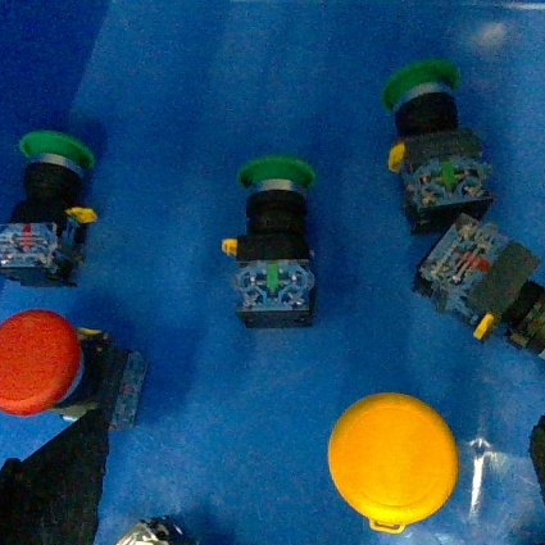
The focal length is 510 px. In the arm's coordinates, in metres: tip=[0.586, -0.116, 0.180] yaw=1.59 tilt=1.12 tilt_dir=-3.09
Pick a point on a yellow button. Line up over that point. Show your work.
Yellow button: at (393, 457)
Where the gripper would land: (300, 542)
Offset right in the image: about 0.025 m
Offset up in the image: about 0.009 m
Image right, in the arm's axes = (cos(yaw), sin(yaw)) = (cos(1.59), sin(1.59)) = (-0.019, 1.000)
Image up, in the arm's axes = (-sin(yaw), cos(yaw)) = (-1.000, -0.019)
Move = offset right * image right + offset up * image up = 0.025 * (-0.019, 1.000) + 0.009 * (-1.000, -0.019) = (-0.009, 0.025) m
New position = tip + move = (0.586, -0.116) + (-0.009, 0.025) = (0.577, -0.091) m
Length of the move = sqrt((-0.009)^2 + 0.025^2) = 0.027 m
Lined up to begin with (within 0.02 m)? 0.027 >= 0.02, so no
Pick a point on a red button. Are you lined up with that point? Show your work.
Red button: at (28, 362)
Where the gripper would land: (300, 542)
Offset right in the image: about -0.091 m
Offset up in the image: about 0.043 m
Image right, in the arm's axes = (cos(yaw), sin(yaw)) = (cos(1.59), sin(1.59)) = (-0.019, 1.000)
Image up, in the arm's axes = (-sin(yaw), cos(yaw)) = (-1.000, -0.019)
Move = offset right * image right + offset up * image up = -0.091 * (-0.019, 1.000) + 0.043 * (-1.000, -0.019) = (-0.041, -0.092) m
New position = tip + move = (0.586, -0.116) + (-0.041, -0.092) = (0.545, -0.208) m
Length of the move = sqrt((-0.041)^2 + (-0.092)^2) = 0.101 m
Lined up (within 0.02 m)? 0.101 >= 0.02, so no
